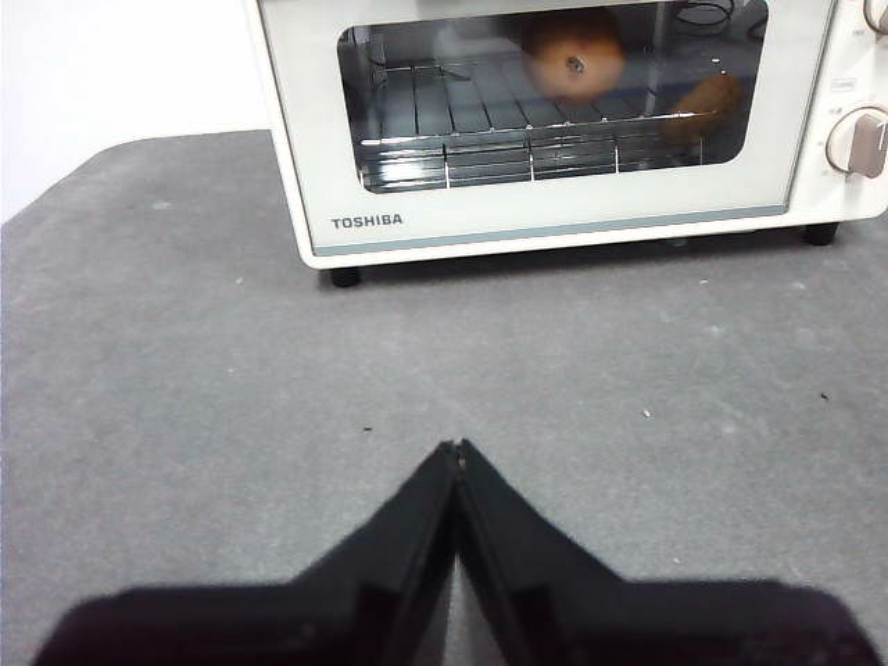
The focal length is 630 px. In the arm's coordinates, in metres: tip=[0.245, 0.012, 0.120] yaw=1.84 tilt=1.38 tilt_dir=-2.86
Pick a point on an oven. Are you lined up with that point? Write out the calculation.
Oven: pixel (557, 221)
Going straight down, the gripper lands: below the image
Offset right in the image ~ 0.059 m
Offset up in the image ~ 0.270 m
Image right, in the arm's axes = (cos(yaw), sin(yaw)) = (cos(1.84), sin(1.84)) = (-0.266, 0.964)
Image up, in the arm's axes = (-sin(yaw), cos(yaw)) = (-0.964, -0.266)
Move = offset right * image right + offset up * image up = 0.059 * (-0.266, 0.964) + 0.270 * (-0.964, -0.266) = (-0.276, -0.015) m
New position = tip + move = (0.245, 0.012) + (-0.276, -0.015) = (-0.031, -0.003) m
Length of the move = sqrt((-0.276)**2 + (-0.015)**2) = 0.276 m
Lined up (within 0.02 m)? 0.276 >= 0.02, so no
